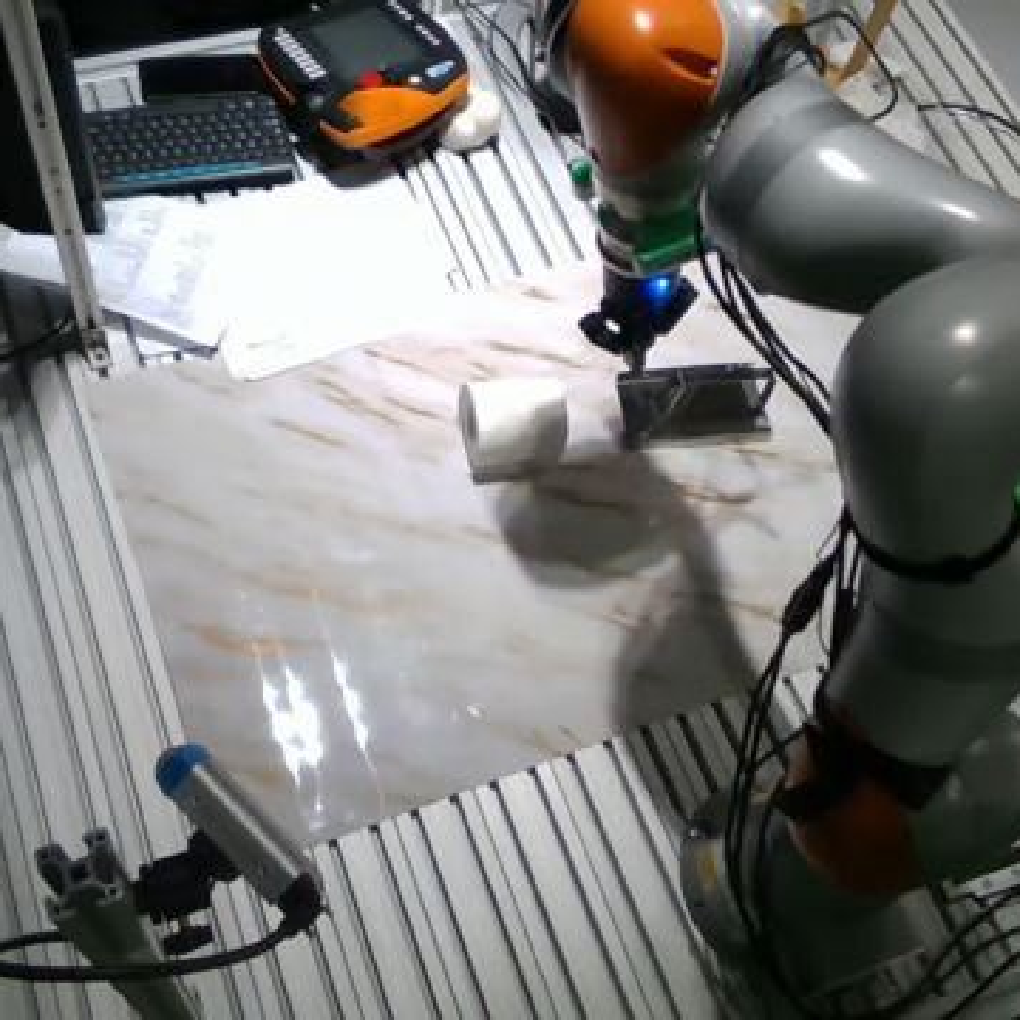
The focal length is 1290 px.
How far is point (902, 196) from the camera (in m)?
0.85
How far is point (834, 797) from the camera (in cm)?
95.4
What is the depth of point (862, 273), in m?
0.88
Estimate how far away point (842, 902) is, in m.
0.99
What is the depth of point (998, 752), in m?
0.99
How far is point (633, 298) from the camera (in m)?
1.22
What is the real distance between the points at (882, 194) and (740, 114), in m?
0.12
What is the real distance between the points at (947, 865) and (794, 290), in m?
0.44
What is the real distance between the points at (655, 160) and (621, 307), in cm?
21.4
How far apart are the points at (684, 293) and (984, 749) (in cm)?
52.9
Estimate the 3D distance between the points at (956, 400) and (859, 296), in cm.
16.9
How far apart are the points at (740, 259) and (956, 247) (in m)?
0.15
